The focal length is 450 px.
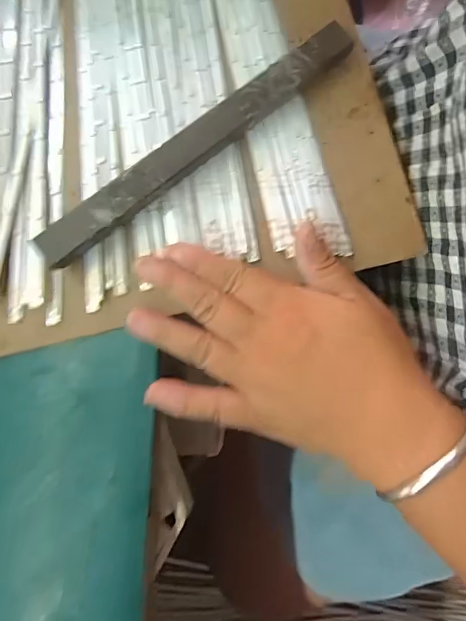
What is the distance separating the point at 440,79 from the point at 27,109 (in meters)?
0.254

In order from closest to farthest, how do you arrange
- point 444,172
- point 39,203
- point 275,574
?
point 444,172 → point 39,203 → point 275,574

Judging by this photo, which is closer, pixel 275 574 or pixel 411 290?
pixel 411 290

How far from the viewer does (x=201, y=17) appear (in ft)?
0.853

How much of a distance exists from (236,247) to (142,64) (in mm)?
135

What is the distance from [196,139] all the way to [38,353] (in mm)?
149

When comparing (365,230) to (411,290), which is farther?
(411,290)

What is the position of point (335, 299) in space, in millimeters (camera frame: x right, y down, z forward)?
(54, -9, 230)

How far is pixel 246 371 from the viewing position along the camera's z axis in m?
0.243

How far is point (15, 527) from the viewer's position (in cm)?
27.4

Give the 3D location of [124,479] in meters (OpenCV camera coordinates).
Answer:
(-0.054, 0.081, 0.267)

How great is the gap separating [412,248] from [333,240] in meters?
0.047

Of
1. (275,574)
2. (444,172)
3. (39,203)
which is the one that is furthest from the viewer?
(275,574)

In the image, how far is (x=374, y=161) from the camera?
256 millimetres

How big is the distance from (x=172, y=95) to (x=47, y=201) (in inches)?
3.89

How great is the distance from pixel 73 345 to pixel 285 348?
121 millimetres

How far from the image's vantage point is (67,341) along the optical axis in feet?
0.883

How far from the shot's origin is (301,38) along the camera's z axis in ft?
0.850

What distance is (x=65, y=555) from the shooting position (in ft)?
0.884

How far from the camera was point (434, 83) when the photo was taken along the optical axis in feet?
0.764

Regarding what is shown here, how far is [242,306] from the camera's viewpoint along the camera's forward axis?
0.786ft

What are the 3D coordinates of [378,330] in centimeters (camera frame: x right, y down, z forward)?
(7.4, 0.7, 22.6)
